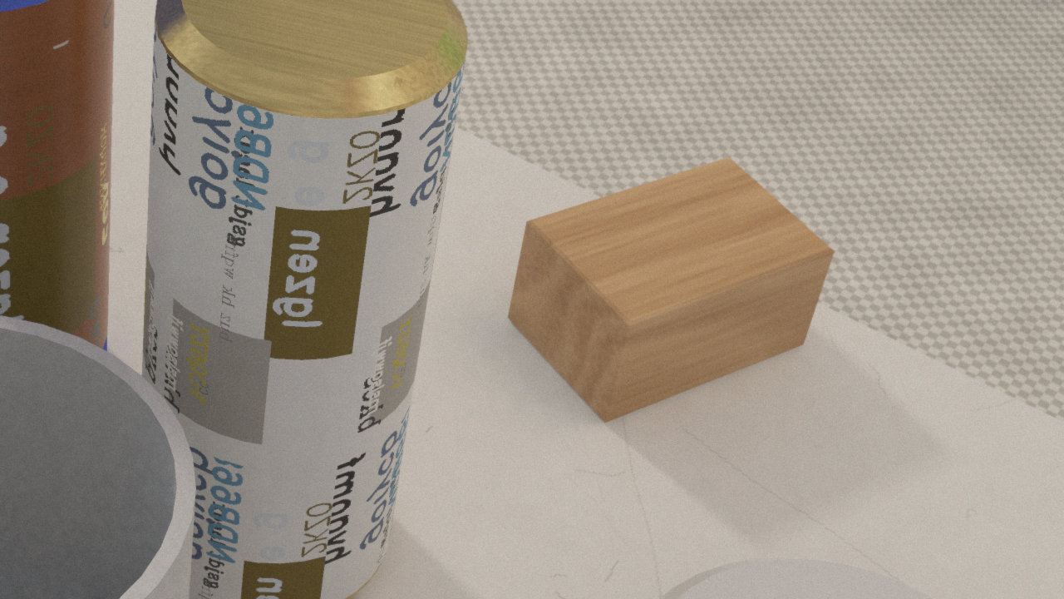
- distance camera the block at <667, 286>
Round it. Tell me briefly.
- Approximately 45 cm.
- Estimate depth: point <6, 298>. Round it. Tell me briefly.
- Point <6, 298> sits about 39 cm away.
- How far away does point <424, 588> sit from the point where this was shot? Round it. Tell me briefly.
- Somewhere near 41 cm.
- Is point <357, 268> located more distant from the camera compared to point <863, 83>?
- No.
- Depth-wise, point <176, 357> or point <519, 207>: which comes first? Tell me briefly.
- Point <176, 357> is closer to the camera.
